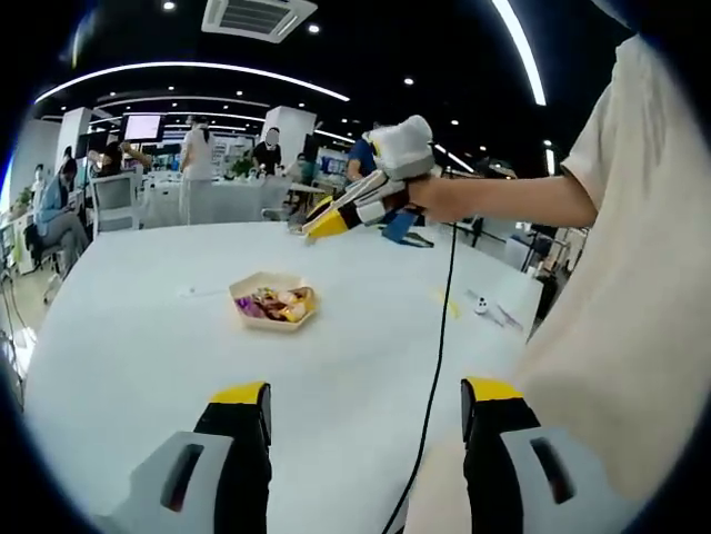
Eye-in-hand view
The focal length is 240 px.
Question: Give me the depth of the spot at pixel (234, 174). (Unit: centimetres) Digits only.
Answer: 269.8

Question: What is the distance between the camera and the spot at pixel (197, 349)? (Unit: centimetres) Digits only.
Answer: 31.9

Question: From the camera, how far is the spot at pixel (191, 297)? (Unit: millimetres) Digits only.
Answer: 434

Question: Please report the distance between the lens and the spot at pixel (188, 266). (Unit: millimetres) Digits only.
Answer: 545

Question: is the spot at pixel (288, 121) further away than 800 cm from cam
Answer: no

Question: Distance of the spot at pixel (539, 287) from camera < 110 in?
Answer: yes

